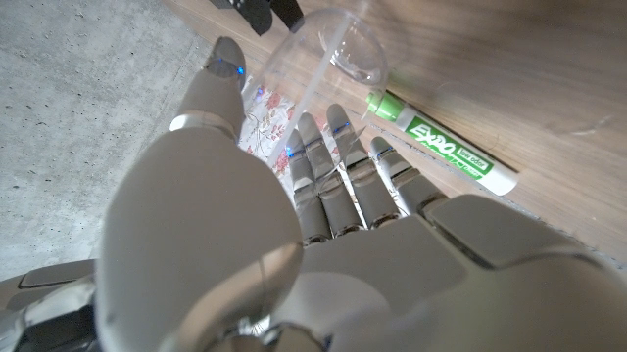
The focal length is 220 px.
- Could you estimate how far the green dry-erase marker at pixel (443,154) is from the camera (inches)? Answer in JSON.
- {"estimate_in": 6.6}
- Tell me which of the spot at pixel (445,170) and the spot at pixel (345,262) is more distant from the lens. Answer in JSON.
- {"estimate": "spot at pixel (445,170)"}
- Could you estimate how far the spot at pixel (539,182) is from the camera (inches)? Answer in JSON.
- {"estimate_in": 5.9}
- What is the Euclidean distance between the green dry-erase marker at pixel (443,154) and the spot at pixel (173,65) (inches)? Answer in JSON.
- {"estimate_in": 30.2}
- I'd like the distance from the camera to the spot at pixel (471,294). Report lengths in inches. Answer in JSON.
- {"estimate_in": 1.9}
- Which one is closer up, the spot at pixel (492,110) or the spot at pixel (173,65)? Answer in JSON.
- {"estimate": "spot at pixel (492,110)"}
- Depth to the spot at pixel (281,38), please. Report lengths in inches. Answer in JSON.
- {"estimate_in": 8.9}
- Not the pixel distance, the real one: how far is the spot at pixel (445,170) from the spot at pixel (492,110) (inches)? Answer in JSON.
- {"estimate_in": 6.7}
